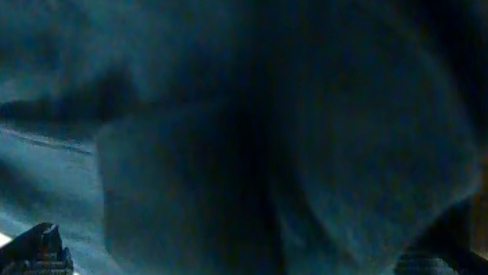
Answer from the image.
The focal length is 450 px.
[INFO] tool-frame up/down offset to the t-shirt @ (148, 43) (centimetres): up by 3.7
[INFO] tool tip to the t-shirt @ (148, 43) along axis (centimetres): 2.4
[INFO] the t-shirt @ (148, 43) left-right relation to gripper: left
